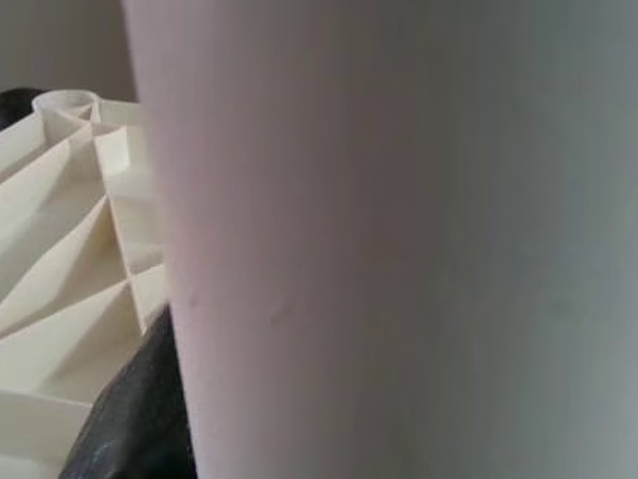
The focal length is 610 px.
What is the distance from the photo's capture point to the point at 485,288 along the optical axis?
4.9 centimetres

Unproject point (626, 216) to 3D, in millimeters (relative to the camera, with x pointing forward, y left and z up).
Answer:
(48, -25, 2)

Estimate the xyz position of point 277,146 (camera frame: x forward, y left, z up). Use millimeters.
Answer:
(47, 3, 7)

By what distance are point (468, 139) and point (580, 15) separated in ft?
0.036

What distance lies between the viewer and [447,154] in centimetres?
4.5

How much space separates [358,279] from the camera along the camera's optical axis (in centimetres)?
5.0

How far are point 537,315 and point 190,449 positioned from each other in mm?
36

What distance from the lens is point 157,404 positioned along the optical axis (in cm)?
6.3

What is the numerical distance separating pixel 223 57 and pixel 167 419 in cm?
3.7

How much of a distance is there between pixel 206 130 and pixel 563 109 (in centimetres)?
2.8

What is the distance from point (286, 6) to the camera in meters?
0.042

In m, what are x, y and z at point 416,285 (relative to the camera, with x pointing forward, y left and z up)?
(0.049, -0.008, -0.004)

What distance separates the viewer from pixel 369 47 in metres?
0.042

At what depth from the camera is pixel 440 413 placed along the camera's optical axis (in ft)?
0.175

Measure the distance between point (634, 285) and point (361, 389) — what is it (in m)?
0.025

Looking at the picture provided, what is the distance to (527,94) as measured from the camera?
4.3 cm

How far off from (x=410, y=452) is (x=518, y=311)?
1.6cm

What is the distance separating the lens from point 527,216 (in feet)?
0.153
